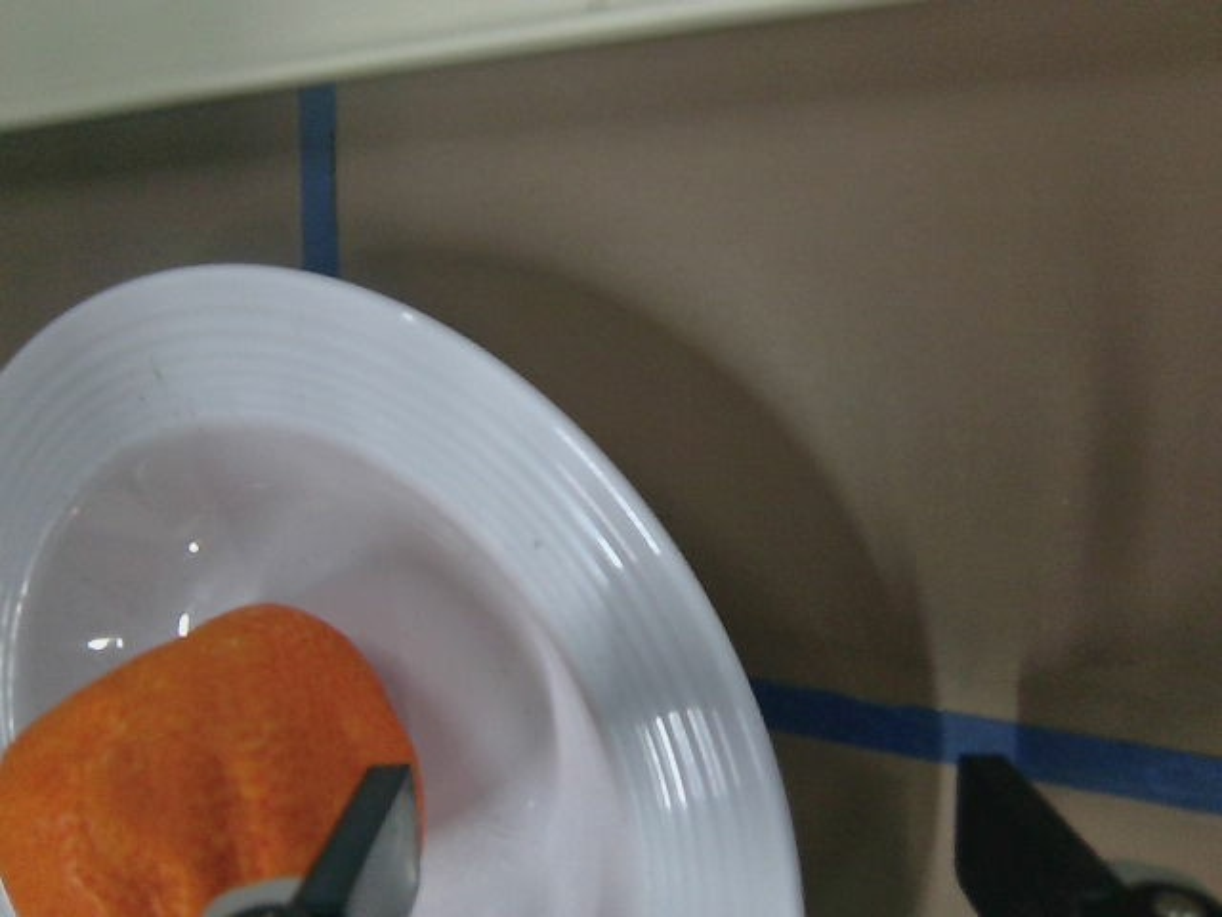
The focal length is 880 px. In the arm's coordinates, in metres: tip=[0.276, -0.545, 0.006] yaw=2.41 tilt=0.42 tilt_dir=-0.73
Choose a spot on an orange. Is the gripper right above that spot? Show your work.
Orange: at (197, 774)
Where the gripper would land: (682, 784)
Error right in the picture ≈ -0.082 m
Error up in the picture ≈ 0.002 m
Picture right, in the arm's axes = (cos(yaw), sin(yaw)) = (cos(2.41), sin(2.41)) = (-0.744, 0.668)
Picture up, in the arm's axes = (-sin(yaw), cos(yaw)) = (-0.668, -0.744)
Move = error right × picture right + error up × picture up = -0.082 × (-0.744, 0.668) + 0.002 × (-0.668, -0.744) = (0.060, -0.056) m
New position = tip + move = (0.276, -0.545) + (0.060, -0.056) = (0.336, -0.601) m
Length of the move = √(0.060² + (-0.056)²) = 0.082 m
Lined up (within 0.02 m)? 0.082 ≥ 0.02, so no
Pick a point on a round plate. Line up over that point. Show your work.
Round plate: at (226, 438)
Where the gripper would land: (682, 784)
Error right in the picture ≈ -0.094 m
Error up in the picture ≈ 0.062 m
Picture right, in the arm's axes = (cos(yaw), sin(yaw)) = (cos(2.41), sin(2.41)) = (-0.744, 0.668)
Picture up, in the arm's axes = (-sin(yaw), cos(yaw)) = (-0.668, -0.744)
Move = error right × picture right + error up × picture up = -0.094 × (-0.744, 0.668) + 0.062 × (-0.668, -0.744) = (0.029, -0.109) m
New position = tip + move = (0.276, -0.545) + (0.029, -0.109) = (0.305, -0.654) m
Length of the move = √(0.029² + (-0.109)²) = 0.113 m
Lined up before moving (within 0.02 m)? 0.113 ≥ 0.02, so no
